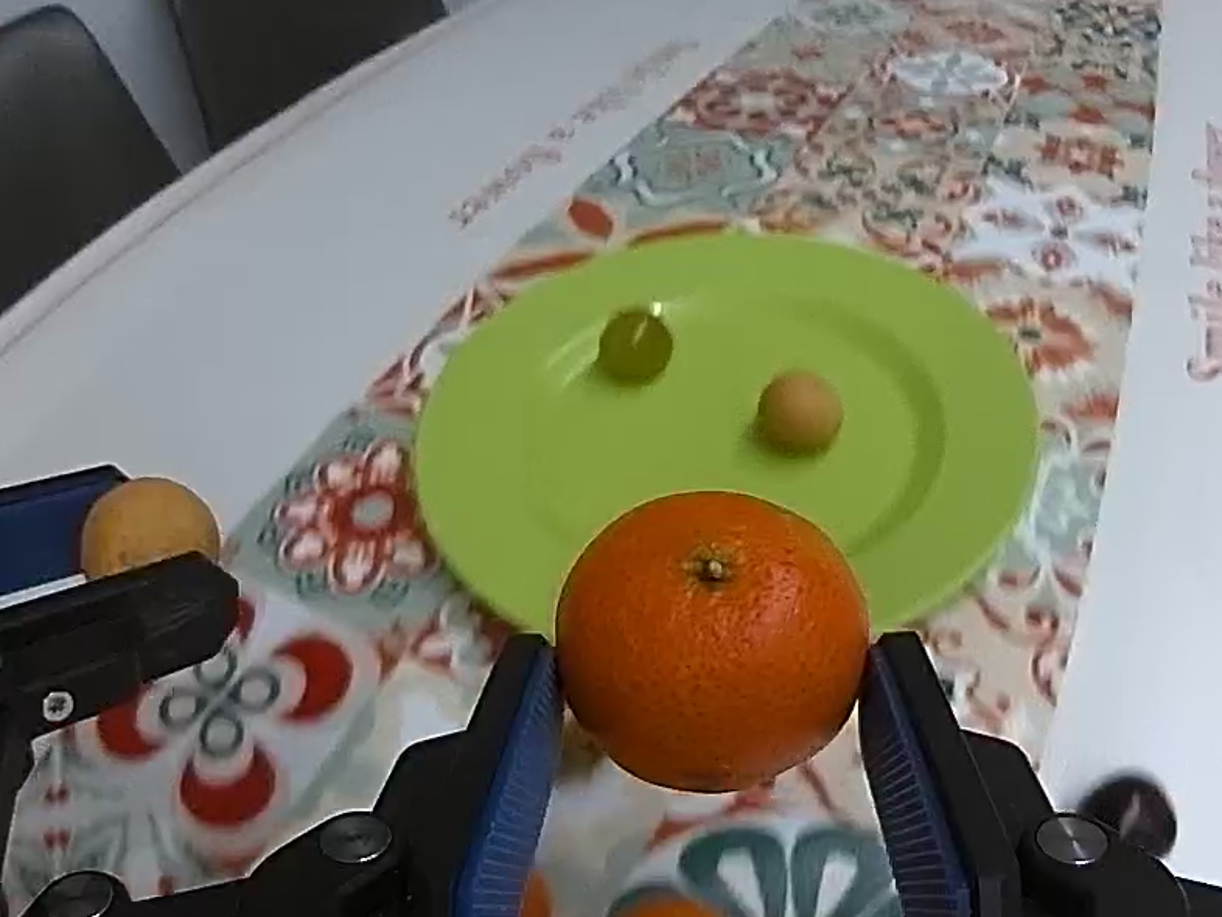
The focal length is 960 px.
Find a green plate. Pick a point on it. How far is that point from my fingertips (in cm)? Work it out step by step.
Where the fingertips would meet: at (719, 663), depth ≈ 12.9 cm
Green plate: at (537, 446), depth ≈ 34.4 cm
Forward = object depth - fingertip depth = 34.4 - 12.9 = 21.5 cm
Right of the fingertips ≈ -6.4 cm
Down from the fingertips ≈ -1.9 cm
Distance = √(forward² + right² + down²) = √(21.5² + (-6.4)² + (-1.9)²) = 22.5 cm
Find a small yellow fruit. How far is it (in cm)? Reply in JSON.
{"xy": [139, 524], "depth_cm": 13.4}
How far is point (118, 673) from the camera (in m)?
0.11
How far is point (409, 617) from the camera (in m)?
0.30
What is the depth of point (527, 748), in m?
0.10
